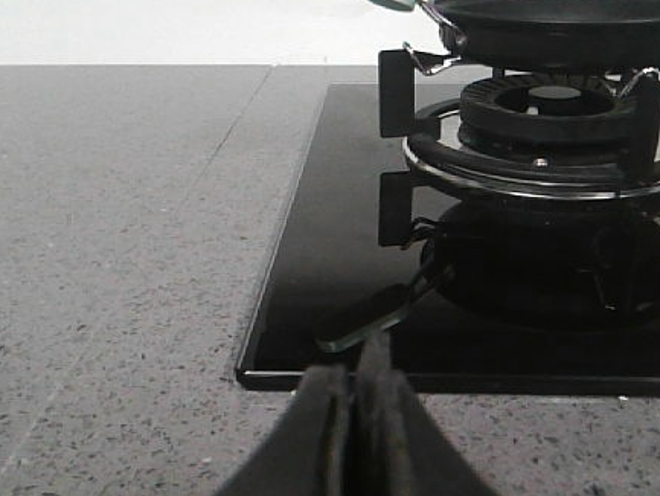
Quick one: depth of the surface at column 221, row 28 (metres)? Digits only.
0.709
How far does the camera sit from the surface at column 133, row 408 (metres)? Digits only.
0.245
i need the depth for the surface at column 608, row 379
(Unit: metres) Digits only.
0.244
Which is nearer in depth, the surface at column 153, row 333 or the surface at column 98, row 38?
surface at column 153, row 333
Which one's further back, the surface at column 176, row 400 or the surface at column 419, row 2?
surface at column 419, row 2
